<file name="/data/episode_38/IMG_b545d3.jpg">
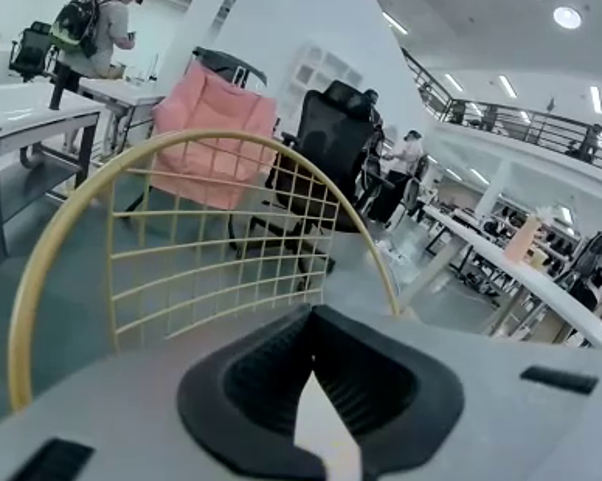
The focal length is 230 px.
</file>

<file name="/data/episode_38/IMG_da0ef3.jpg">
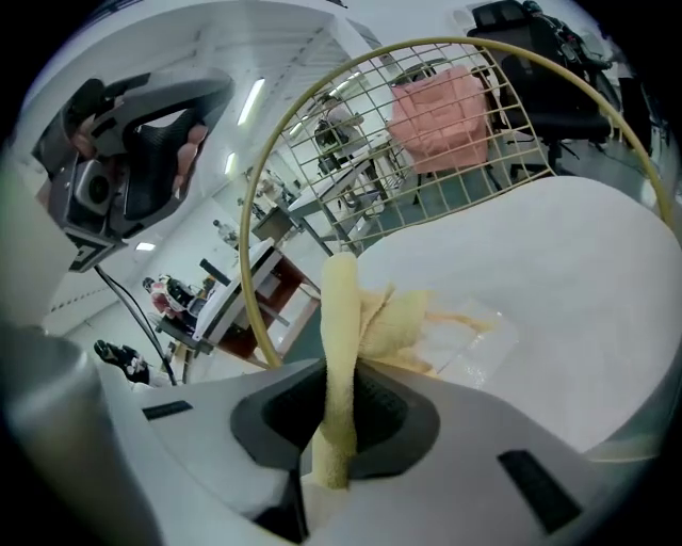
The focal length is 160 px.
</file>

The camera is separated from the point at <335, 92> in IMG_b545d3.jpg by 4 ft.
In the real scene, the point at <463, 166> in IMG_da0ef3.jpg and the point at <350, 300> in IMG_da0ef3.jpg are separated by 4 ft, point to point.
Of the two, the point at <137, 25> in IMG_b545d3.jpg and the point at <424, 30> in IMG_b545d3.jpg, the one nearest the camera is the point at <137, 25> in IMG_b545d3.jpg.
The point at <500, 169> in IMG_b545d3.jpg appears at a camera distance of 13 ft.
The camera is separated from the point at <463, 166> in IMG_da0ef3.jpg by 2 ft.
